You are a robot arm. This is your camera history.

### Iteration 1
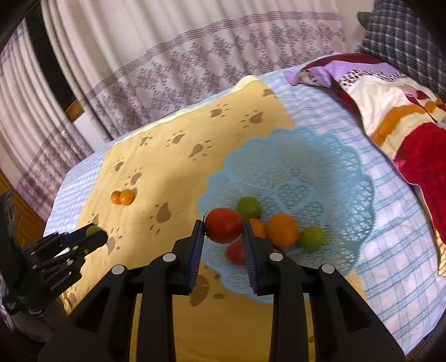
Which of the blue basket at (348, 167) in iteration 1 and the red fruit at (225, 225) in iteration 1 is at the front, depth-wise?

the red fruit

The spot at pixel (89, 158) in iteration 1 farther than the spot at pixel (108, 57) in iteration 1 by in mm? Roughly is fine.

171 mm


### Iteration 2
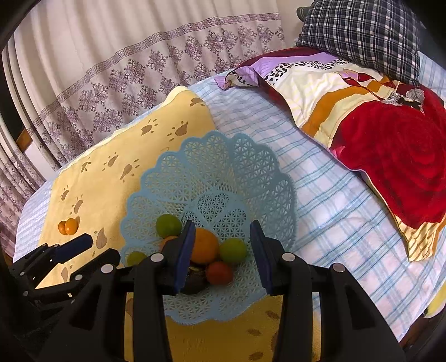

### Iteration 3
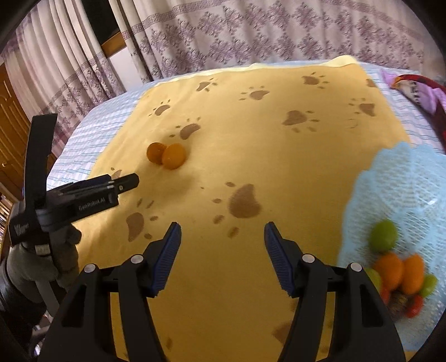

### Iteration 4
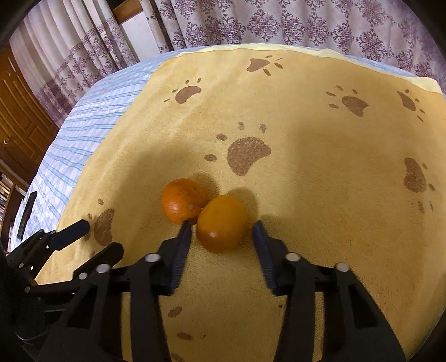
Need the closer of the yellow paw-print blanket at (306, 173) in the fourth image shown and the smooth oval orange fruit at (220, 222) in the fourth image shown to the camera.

the smooth oval orange fruit

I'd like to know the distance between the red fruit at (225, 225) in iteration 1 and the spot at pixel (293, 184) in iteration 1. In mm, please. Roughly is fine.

154 mm


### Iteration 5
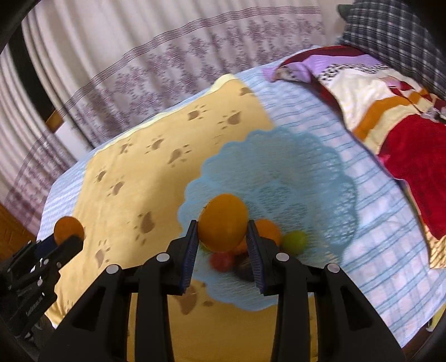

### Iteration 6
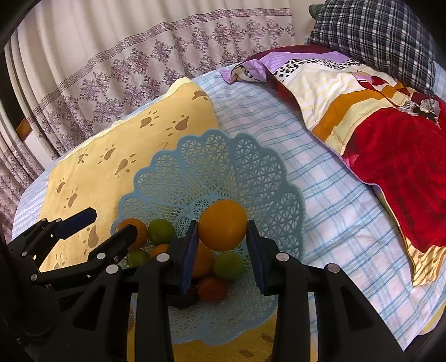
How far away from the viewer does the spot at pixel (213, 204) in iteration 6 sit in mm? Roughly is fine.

119 mm

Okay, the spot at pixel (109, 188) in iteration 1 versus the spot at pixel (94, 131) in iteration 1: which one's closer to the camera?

the spot at pixel (109, 188) in iteration 1

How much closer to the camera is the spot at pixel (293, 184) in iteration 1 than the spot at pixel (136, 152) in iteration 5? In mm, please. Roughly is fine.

234 mm

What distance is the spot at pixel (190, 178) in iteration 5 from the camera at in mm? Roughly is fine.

312 mm

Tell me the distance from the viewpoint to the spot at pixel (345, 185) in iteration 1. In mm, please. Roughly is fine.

161 mm

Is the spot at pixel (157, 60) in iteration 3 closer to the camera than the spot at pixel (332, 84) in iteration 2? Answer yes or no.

no

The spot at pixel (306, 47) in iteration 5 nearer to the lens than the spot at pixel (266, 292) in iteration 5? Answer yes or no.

no

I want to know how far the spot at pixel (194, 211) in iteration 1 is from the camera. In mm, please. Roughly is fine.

276 mm

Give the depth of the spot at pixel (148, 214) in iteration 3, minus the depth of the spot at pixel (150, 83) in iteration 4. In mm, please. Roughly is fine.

-66 mm

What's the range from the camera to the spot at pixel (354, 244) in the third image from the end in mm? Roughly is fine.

93 mm

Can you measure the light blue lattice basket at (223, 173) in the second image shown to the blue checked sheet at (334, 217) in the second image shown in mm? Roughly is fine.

150 mm

